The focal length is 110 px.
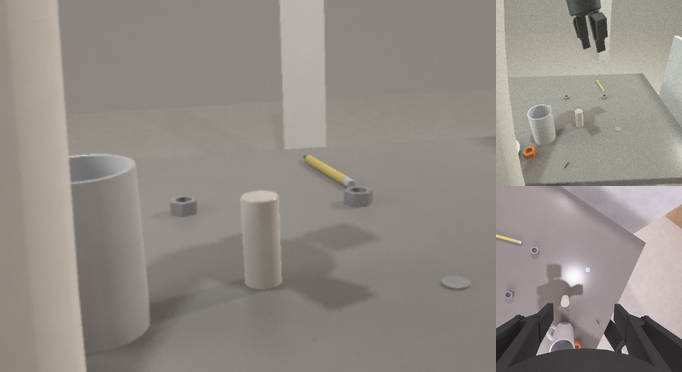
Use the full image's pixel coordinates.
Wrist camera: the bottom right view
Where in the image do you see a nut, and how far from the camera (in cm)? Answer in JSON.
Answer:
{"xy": [533, 248], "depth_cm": 37.2}

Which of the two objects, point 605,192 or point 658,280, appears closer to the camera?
point 605,192

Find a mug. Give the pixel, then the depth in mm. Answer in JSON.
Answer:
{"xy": [561, 334], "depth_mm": 325}

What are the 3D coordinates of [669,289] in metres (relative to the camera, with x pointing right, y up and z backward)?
(0.969, -0.122, -1.272)

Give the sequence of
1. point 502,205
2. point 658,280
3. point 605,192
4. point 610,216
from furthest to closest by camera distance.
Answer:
1. point 658,280
2. point 610,216
3. point 605,192
4. point 502,205

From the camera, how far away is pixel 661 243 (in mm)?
1226

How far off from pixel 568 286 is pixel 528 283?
0.463 ft

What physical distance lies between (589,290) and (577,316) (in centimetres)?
11.5

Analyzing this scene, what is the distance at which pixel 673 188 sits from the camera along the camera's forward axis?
35.9cm

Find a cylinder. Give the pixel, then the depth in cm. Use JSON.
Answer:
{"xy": [565, 301], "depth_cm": 34.2}

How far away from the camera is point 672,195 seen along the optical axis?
0.38 metres

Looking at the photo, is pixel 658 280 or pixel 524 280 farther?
pixel 658 280

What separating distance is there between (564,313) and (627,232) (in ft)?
1.40

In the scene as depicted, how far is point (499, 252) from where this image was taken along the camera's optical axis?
0.36 meters

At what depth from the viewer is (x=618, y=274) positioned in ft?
1.48

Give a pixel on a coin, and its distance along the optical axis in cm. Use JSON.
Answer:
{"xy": [587, 269], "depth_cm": 42.1}

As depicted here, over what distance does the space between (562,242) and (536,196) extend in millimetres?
181

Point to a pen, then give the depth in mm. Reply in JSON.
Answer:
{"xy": [509, 239], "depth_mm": 355}

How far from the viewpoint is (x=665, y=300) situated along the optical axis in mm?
1269

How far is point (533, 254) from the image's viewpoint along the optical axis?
38.1cm

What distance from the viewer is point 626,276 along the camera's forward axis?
459mm

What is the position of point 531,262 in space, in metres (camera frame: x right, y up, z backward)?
(-0.209, 0.058, -0.380)
